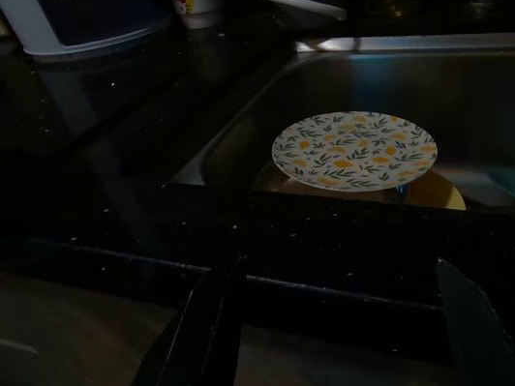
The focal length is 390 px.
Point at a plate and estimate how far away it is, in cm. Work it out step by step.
Position in the image: (341, 151)
Edge pixels: (272, 151), (437, 151)
Span in pixels = 437 - 272 = 165 px
Real span ~ 18.8 cm
Distance from the camera = focal length * real span / span in pixels = 390 * 18.8 / 165 = 44.4 cm
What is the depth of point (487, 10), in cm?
52.5
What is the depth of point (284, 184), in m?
0.445
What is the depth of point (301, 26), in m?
0.563
